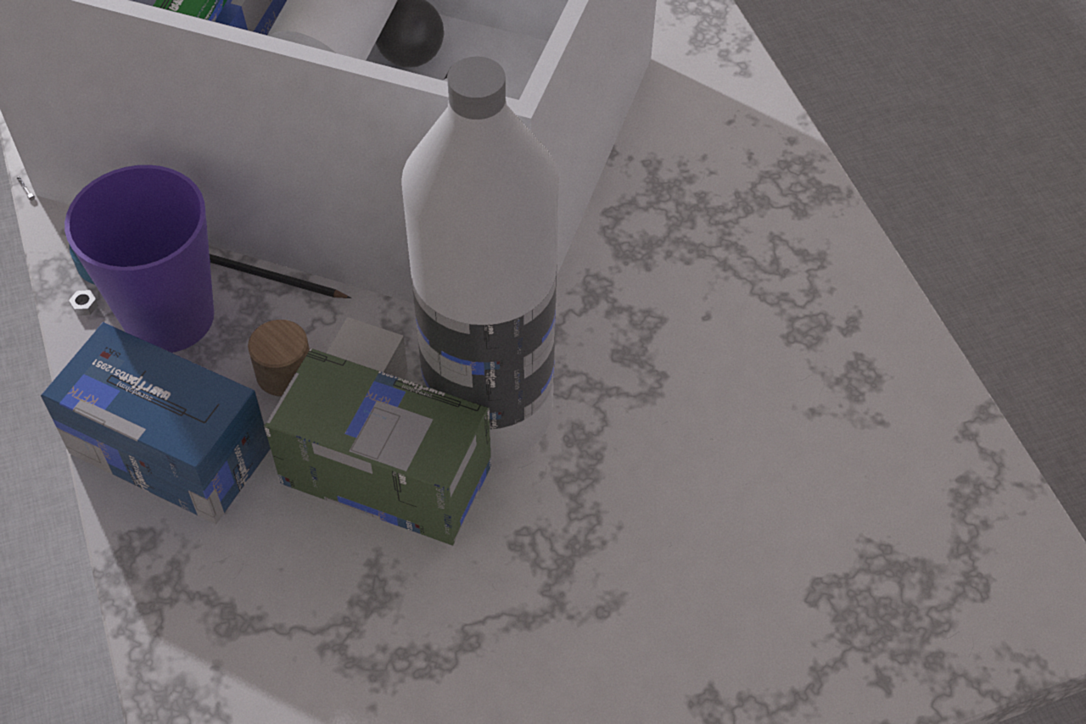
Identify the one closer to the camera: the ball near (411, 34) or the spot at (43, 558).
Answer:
the ball near (411, 34)
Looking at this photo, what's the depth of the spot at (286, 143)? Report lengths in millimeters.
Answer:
958 mm
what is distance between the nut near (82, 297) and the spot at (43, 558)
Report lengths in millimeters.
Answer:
1038 mm
